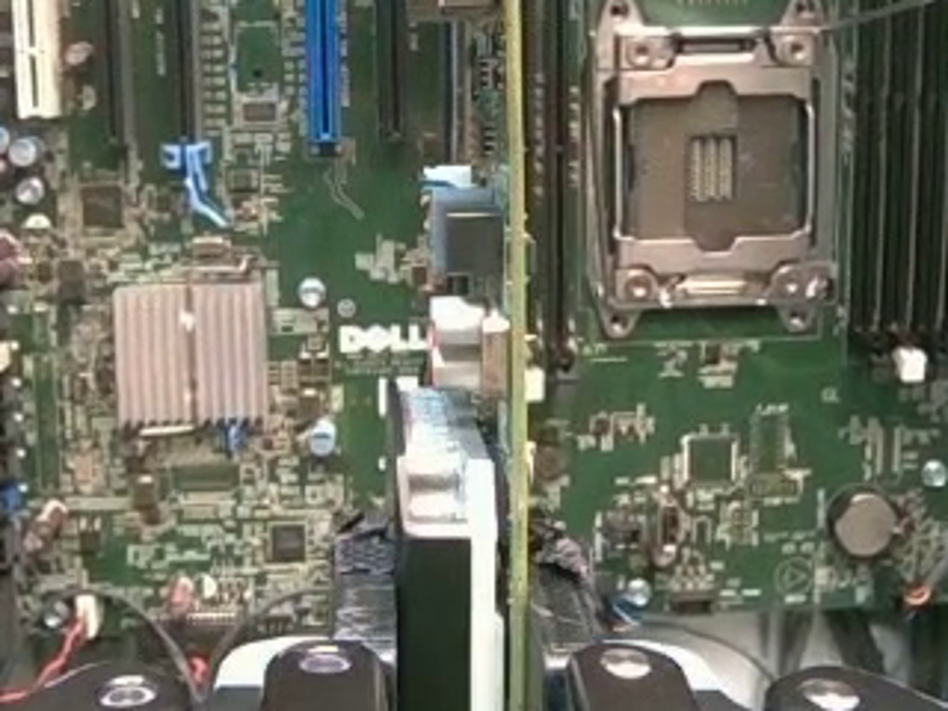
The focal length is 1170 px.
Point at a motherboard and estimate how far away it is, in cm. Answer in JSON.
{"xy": [238, 194], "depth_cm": 34.6}
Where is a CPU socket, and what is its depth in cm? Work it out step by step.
Location: (712, 119)
Endpoints: (711, 28), (711, 306)
Span in the image = 306 - 28 = 278 px
Real span ≈ 8.3 cm
Distance from the camera = focal length × real span / span in the image = 1170 × 8.3 / 278 = 34.9 cm
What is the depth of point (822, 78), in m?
0.347
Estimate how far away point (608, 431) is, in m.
0.360
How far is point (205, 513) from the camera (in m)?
0.358
